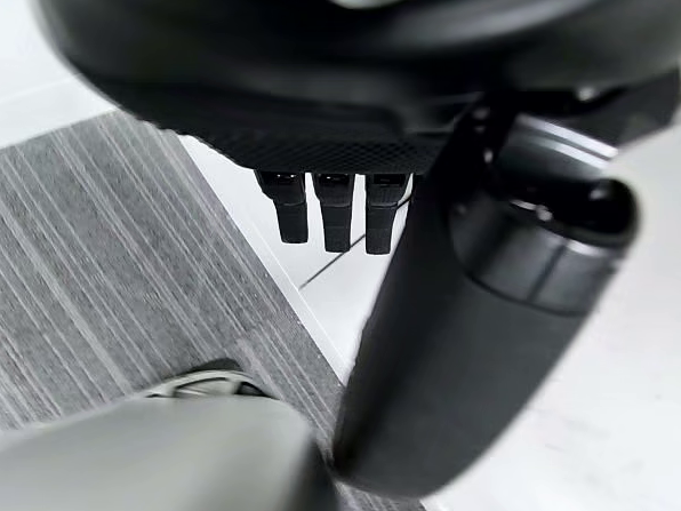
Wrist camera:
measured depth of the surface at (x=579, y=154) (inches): 1.7
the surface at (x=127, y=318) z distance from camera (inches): 22.0
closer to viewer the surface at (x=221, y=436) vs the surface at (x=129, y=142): surface at (x=221, y=436)
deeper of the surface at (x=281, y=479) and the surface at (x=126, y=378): surface at (x=126, y=378)
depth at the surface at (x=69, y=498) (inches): 4.6
